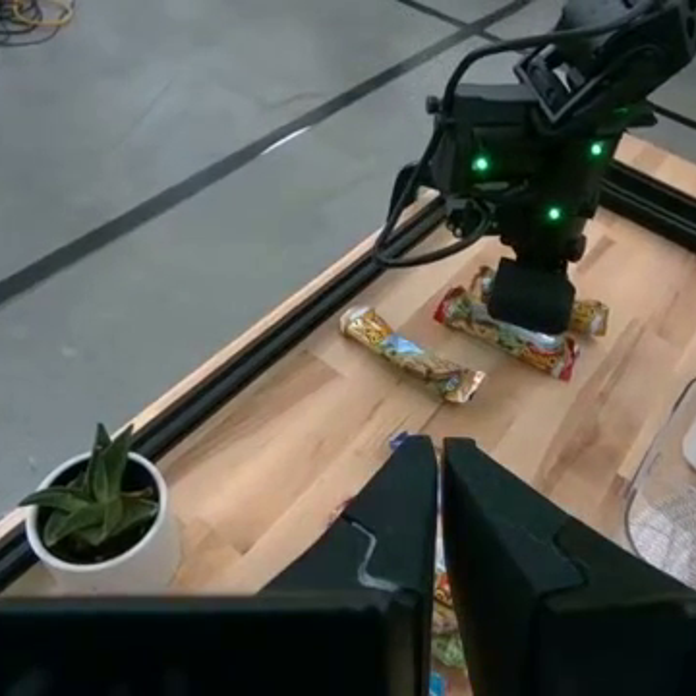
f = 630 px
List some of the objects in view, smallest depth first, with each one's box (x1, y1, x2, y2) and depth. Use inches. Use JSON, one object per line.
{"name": "potted green plant", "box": [19, 423, 180, 594], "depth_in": 13.5}
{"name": "candy bar", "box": [340, 307, 485, 404], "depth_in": 20.0}

